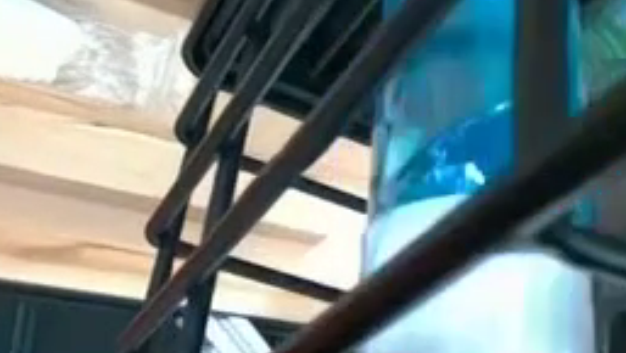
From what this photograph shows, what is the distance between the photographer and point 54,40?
0.187 m

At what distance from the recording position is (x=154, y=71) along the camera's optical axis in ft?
0.635

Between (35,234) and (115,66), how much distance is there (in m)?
0.111

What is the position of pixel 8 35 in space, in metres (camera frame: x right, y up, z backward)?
(-0.065, 0.031, -0.186)

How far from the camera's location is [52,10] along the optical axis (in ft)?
0.583

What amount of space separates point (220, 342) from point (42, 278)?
8.0cm

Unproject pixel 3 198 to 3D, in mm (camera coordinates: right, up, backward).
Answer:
(-93, -7, -260)

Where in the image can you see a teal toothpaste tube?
(464, 83)

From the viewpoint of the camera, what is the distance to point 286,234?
0.282m

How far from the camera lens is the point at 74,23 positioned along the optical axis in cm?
18.1

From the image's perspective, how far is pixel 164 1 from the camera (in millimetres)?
173

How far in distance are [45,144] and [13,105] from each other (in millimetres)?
19

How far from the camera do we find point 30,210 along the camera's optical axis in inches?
10.49

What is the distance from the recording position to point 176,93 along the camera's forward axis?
200 millimetres
